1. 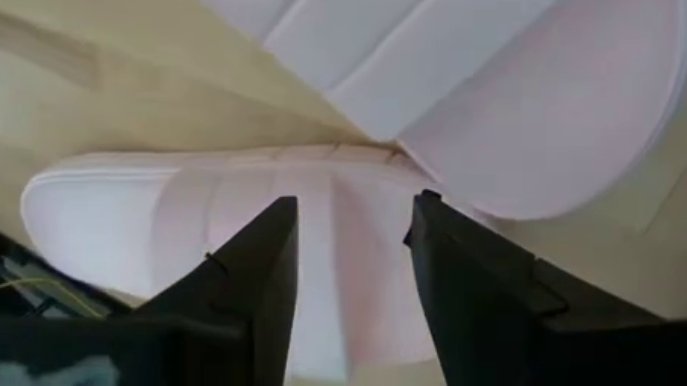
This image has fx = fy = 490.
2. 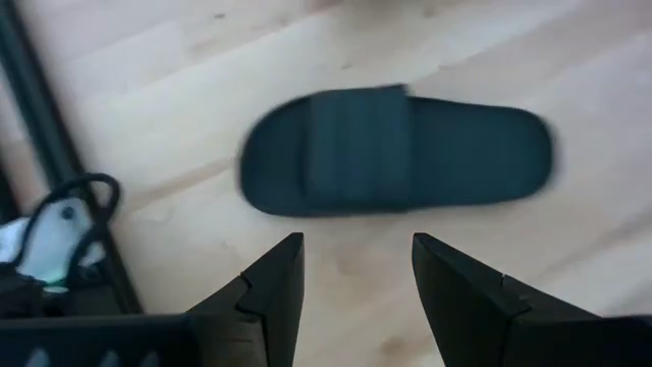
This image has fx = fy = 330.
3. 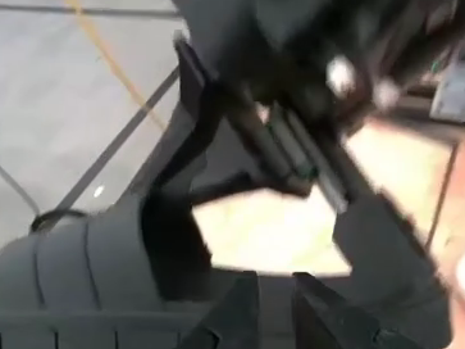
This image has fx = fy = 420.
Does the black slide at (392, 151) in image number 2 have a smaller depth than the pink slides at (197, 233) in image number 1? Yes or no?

no

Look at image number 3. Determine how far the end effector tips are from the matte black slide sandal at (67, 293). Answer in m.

0.091

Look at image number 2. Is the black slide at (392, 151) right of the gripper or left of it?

right

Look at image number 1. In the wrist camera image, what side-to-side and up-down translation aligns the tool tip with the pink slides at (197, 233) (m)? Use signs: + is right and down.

(-0.050, 0.043)

